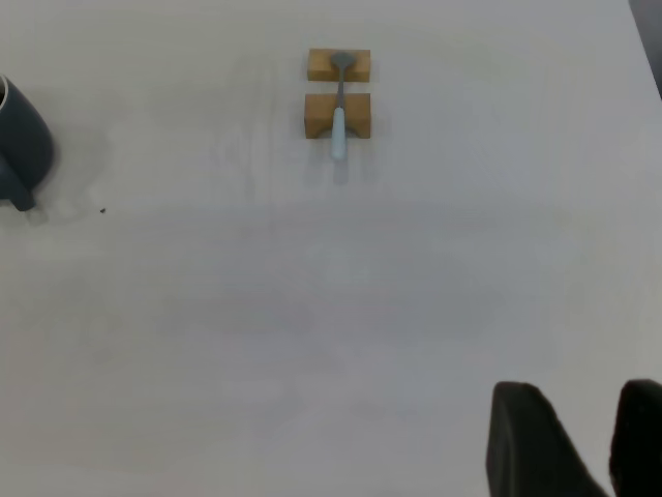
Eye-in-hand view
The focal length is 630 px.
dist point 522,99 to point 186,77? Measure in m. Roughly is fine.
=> That's roughly 0.33 metres.
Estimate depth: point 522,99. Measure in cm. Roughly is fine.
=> Somewhere near 60 centimetres.
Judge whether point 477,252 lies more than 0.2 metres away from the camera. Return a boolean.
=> true
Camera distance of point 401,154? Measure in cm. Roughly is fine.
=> That's 58 centimetres.
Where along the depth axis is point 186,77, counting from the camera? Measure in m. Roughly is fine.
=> Close to 0.63 metres.
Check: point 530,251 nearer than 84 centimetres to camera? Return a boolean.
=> true
